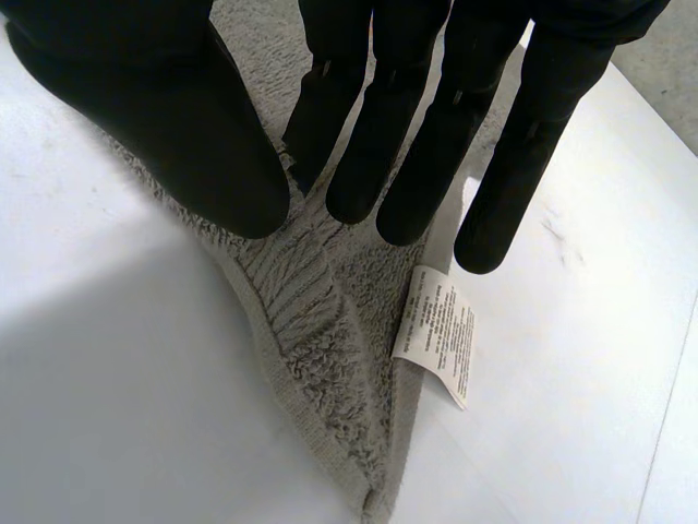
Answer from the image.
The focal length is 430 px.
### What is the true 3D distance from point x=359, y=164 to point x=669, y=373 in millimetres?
244mm

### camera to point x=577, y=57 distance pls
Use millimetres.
95mm

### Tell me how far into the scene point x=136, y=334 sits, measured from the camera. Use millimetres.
125mm

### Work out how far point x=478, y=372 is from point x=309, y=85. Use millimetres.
132mm

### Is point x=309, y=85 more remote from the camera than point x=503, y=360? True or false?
false

